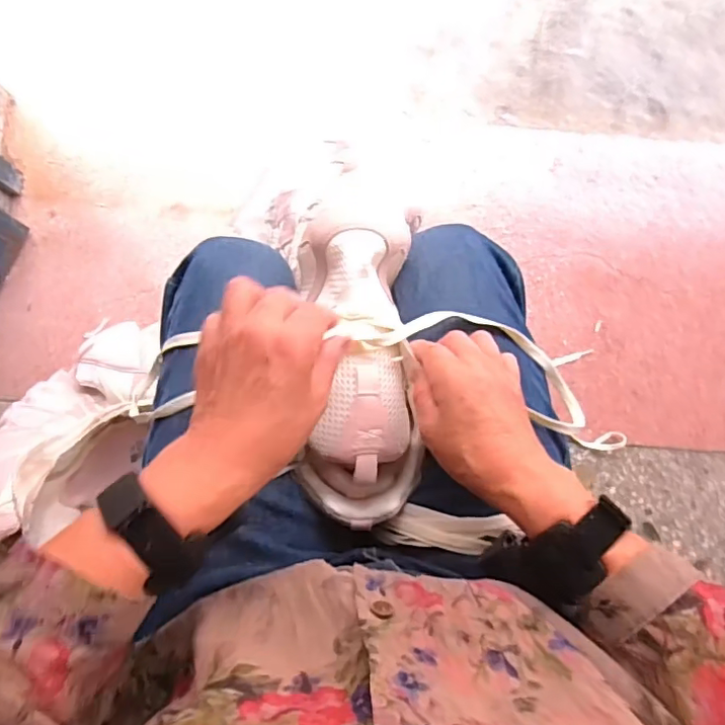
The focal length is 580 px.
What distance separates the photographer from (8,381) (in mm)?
889

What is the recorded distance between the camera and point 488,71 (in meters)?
0.970

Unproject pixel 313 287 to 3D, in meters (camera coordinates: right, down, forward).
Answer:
(-0.038, -0.058, 0.445)

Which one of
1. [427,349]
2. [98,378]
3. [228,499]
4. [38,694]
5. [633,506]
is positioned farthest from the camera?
[633,506]

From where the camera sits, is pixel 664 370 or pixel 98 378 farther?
pixel 664 370

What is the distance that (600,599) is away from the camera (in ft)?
0.978

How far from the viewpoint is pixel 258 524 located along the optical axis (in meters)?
0.409

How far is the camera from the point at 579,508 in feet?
1.033

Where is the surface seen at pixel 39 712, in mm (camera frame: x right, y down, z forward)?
(-133, 145, 239)

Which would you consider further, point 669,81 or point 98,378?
point 669,81

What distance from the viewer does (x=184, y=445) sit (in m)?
0.301

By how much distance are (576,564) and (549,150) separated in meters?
0.813

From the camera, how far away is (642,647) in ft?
0.934

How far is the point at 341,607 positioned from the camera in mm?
299

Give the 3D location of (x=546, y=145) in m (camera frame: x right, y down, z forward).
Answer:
(0.304, -0.359, 0.955)

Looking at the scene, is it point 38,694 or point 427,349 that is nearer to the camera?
point 38,694

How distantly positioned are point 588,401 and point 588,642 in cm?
64.9

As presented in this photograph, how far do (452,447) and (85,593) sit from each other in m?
0.209

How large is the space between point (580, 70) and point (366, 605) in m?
0.994

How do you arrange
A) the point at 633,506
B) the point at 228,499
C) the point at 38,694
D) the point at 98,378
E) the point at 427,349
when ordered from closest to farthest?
the point at 38,694 → the point at 228,499 → the point at 427,349 → the point at 98,378 → the point at 633,506

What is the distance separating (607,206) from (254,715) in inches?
36.07

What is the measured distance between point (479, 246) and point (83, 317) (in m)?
0.685

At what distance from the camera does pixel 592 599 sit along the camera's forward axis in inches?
11.83
